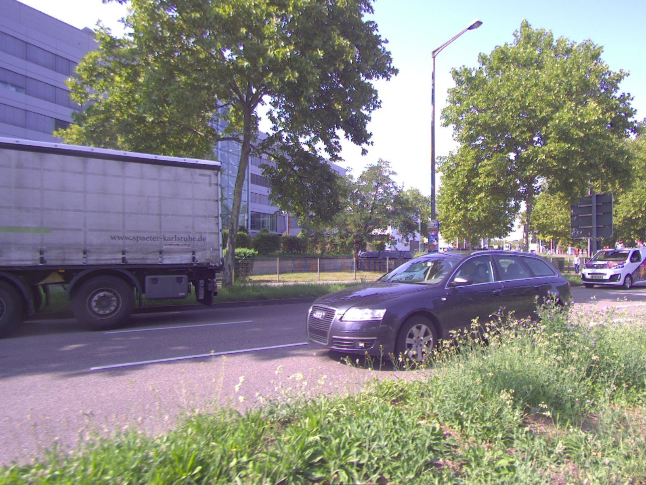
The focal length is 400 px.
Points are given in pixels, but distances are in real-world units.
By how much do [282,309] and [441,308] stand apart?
19.5ft

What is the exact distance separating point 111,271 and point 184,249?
1.54m

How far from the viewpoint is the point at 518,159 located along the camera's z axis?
1868 cm

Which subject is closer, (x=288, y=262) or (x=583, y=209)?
(x=583, y=209)

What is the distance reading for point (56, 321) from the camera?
950cm

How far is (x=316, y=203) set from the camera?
16.0 metres

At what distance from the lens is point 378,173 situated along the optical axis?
3208 centimetres

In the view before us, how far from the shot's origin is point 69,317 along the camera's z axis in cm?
982

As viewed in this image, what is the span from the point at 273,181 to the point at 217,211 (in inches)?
228

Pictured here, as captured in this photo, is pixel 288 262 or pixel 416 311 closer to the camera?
pixel 416 311

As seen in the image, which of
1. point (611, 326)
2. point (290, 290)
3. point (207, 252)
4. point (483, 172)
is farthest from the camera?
point (483, 172)

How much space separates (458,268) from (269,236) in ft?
91.4

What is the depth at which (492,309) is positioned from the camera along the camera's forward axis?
3895 mm

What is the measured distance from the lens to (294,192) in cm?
1741

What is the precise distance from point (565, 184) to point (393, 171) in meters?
12.8

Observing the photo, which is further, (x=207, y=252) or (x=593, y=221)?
(x=593, y=221)

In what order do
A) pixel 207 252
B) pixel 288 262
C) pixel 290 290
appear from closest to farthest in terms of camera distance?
pixel 207 252, pixel 290 290, pixel 288 262

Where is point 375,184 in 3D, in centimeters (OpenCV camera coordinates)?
(445, -472, 3321)

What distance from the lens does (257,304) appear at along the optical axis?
39.4 ft

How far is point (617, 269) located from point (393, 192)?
59.9 feet

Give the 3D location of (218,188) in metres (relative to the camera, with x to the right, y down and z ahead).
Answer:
(-2.38, -1.18, 9.31)

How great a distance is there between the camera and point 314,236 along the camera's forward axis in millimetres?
34683

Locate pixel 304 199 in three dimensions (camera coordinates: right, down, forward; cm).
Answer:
(-82, -185, 1815)
